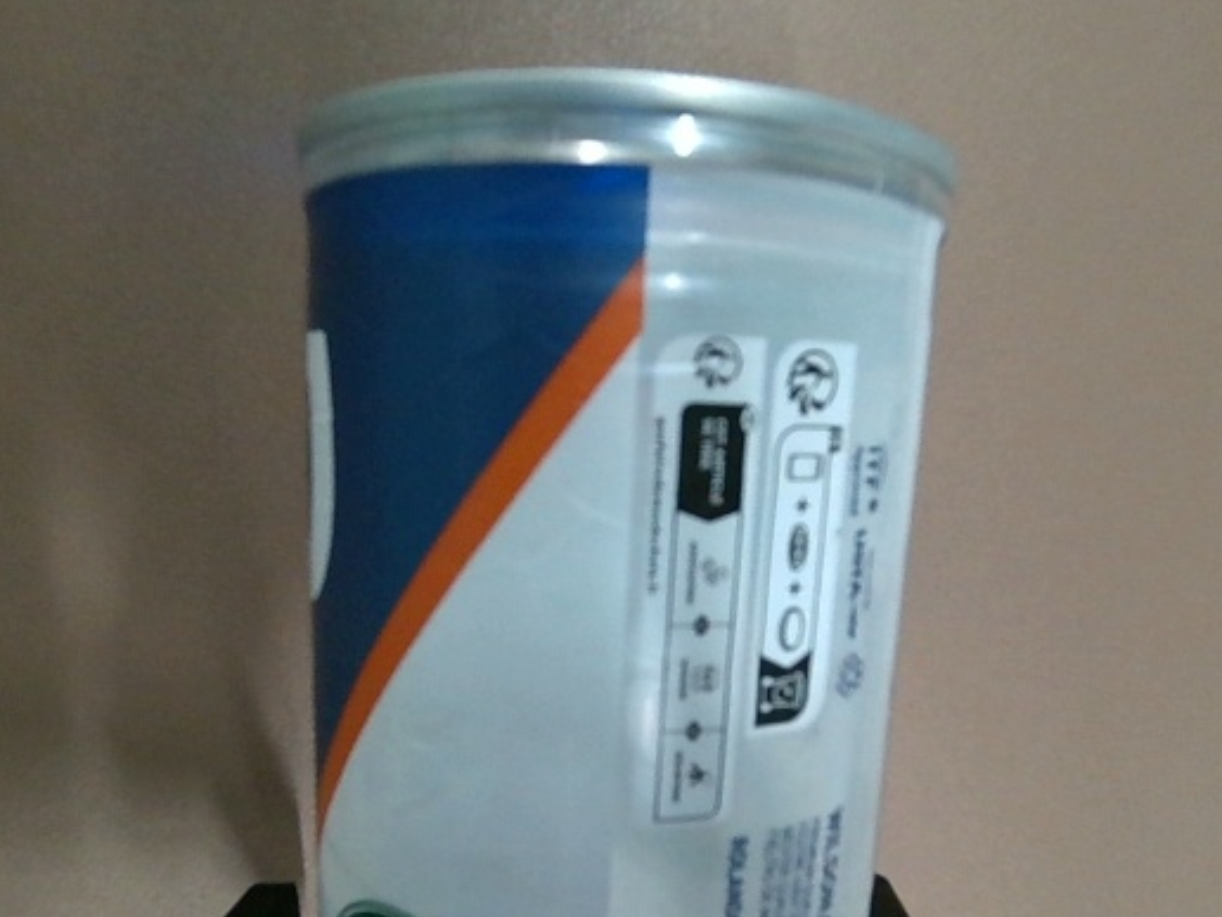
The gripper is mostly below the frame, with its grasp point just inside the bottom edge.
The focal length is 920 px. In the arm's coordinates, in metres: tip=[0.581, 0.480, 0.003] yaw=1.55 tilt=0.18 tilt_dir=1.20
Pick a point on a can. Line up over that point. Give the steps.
Can: pixel (624, 302)
Spot straight below the gripper: (569, 884)
Error right in the image ~ -0.001 m
Error up in the image ~ 0.097 m
Image right, in the arm's axes = (cos(yaw), sin(yaw)) = (cos(1.55), sin(1.55)) = (0.021, 1.000)
Image up, in the arm's axes = (-sin(yaw), cos(yaw)) = (-1.000, 0.021)
Move = error right * image right + error up * image up = -0.001 * (0.021, 1.000) + 0.097 * (-1.000, 0.021) = (-0.097, 0.001) m
Goal = tip + move = (0.581, 0.480) + (-0.097, 0.001) = (0.484, 0.481) m
Length of the move = sqrt((-0.097)**2 + 0.001**2) = 0.097 m
Lined up before moving (within 0.02 m)? 0.097 >= 0.02, so no
